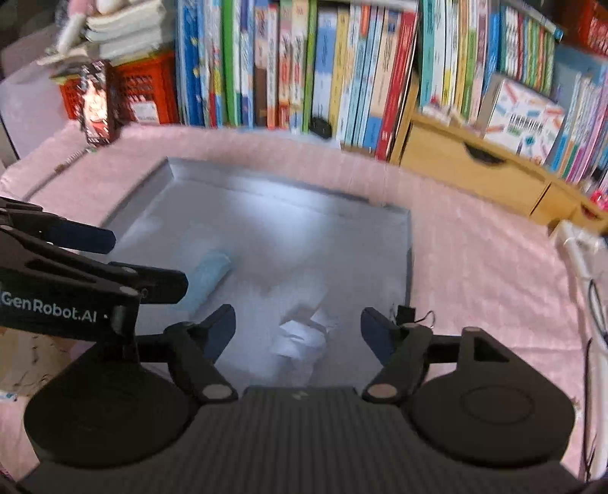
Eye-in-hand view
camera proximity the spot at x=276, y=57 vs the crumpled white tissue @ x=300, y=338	crumpled white tissue @ x=300, y=338
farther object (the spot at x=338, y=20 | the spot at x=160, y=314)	spot at x=338, y=20
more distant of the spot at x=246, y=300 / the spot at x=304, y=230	spot at x=304, y=230
